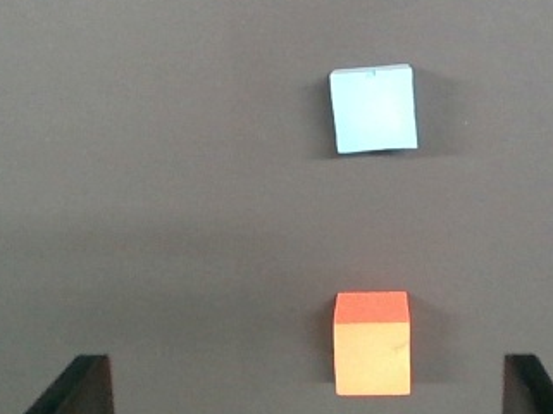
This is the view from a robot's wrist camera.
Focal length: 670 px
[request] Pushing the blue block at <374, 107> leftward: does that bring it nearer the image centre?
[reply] Yes
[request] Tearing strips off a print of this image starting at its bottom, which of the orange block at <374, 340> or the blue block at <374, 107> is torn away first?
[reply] The orange block
